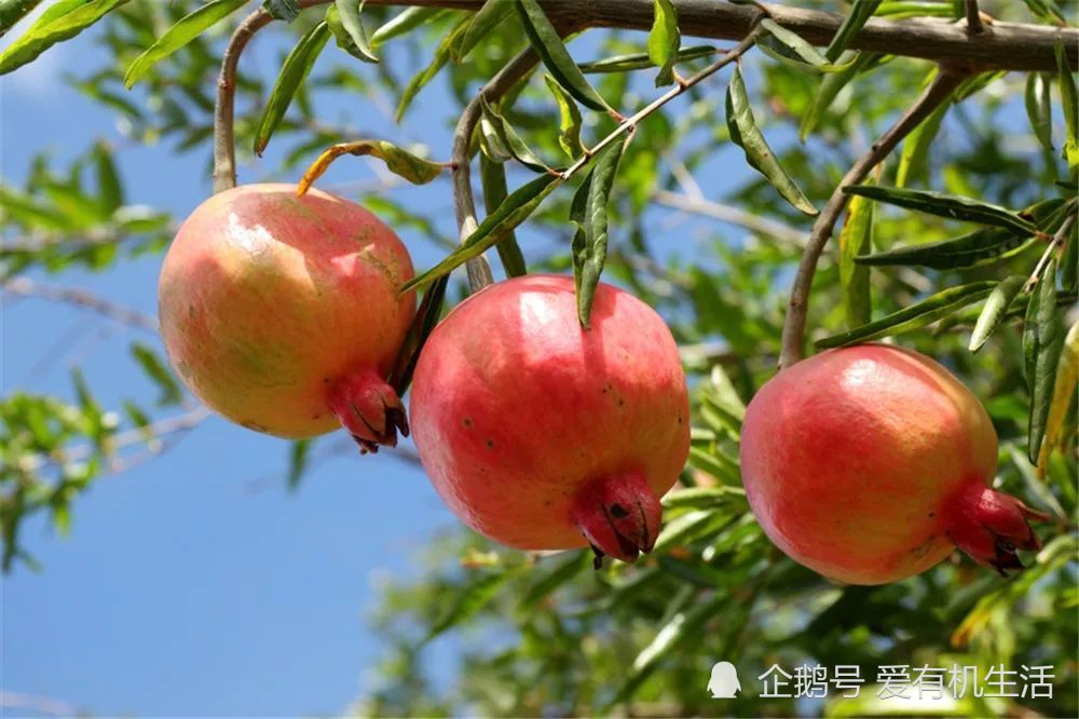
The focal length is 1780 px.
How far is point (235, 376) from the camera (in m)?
0.569
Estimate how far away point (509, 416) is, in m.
0.537
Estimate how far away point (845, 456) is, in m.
0.573
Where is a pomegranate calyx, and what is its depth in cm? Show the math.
Position in the image: (618, 516)
Endpoints: (601, 478), (637, 557)
Apparent size = sqrt((637 - 601)^2 + (557 - 478)^2) = 87 px
True size ≈ 2.7 cm
Distance from the camera = focal length * true size / apparent size = 1780 * 2.7 / 87 = 55.2 cm
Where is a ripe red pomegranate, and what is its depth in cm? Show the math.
Position in the image: (877, 467)
Endpoints: (746, 414), (1037, 539)
Apparent size = sqrt((1037 - 746)^2 + (539 - 414)^2) = 317 px
True size ≈ 10.3 cm
Distance from the camera = focal length * true size / apparent size = 1780 * 10.3 / 317 = 57.8 cm
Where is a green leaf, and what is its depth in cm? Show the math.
Position in the image: (1042, 354)
Endpoints: (1034, 462), (1049, 261)
Apparent size = sqrt((1049 - 1034)^2 + (462 - 261)^2) = 202 px
True size ≈ 6.7 cm
Distance from the camera = focal length * true size / apparent size = 1780 * 6.7 / 202 = 59.0 cm
